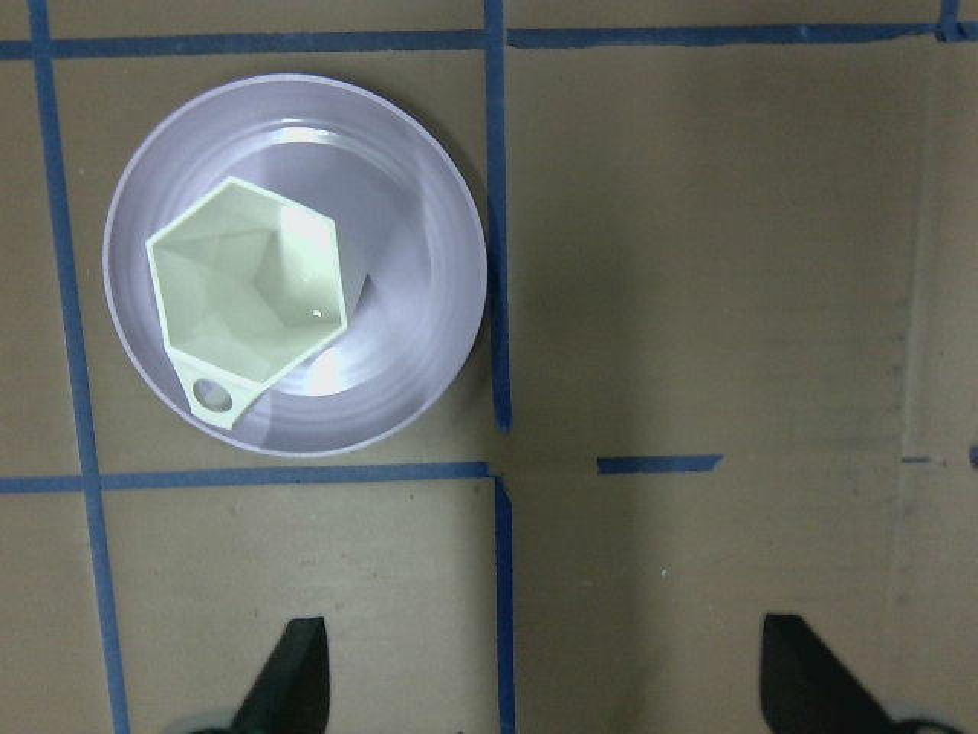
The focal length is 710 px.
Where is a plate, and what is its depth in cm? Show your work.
Pixel: (321, 141)
Edge pixels: (104, 265), (485, 265)
Size in the image = 485 − 104 = 381 px
True size ≈ 19.9 cm
Distance from the camera = focal length × true size ÷ size in the image = 710 × 19.9 ÷ 381 = 37.1 cm
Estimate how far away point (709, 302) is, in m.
0.40
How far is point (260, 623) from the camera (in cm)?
42.9
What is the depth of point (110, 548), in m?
0.42
